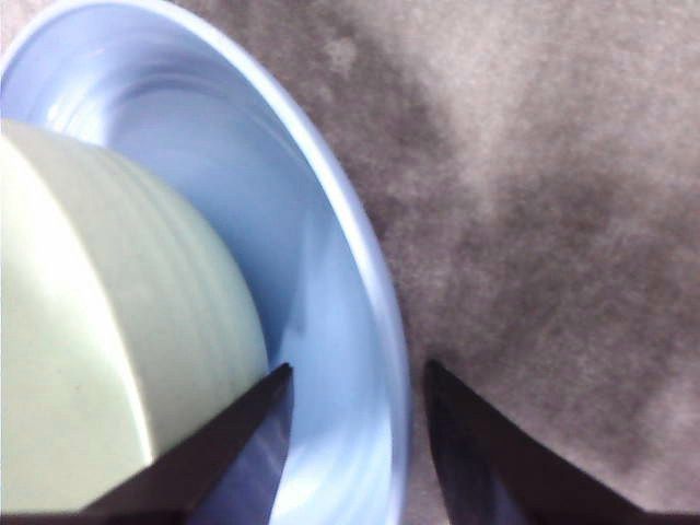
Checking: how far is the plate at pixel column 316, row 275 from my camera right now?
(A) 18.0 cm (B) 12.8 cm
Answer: B
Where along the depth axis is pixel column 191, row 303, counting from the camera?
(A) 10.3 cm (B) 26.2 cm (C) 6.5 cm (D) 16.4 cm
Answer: A
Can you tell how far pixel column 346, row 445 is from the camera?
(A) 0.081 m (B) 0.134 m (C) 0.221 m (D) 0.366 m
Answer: B
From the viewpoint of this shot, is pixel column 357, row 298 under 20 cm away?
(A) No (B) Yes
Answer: B
